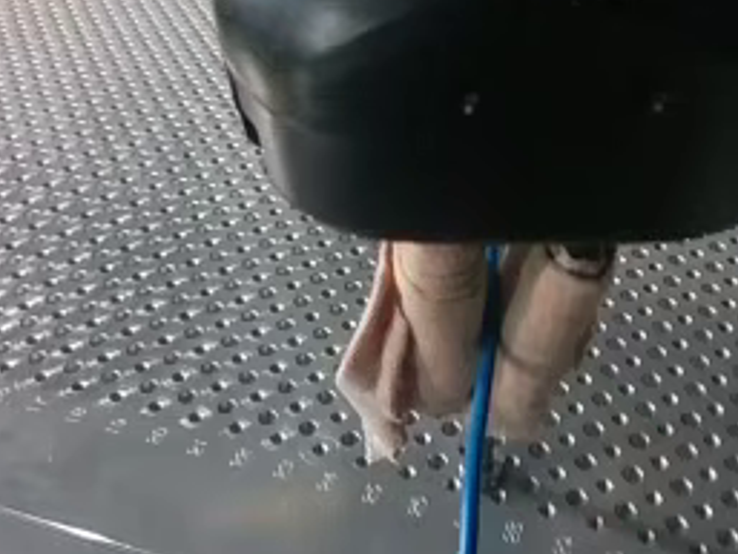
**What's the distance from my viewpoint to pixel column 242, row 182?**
Around 549 mm.

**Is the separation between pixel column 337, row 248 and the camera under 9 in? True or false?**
false

